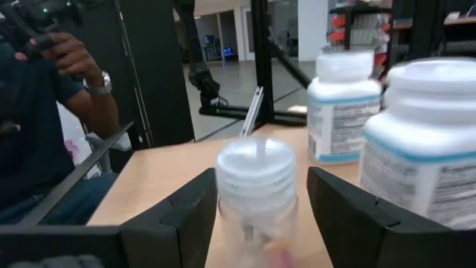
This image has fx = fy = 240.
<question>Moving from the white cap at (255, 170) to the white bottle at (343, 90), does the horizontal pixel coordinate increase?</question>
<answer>Yes</answer>
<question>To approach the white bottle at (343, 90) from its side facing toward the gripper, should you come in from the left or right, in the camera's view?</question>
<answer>Left</answer>
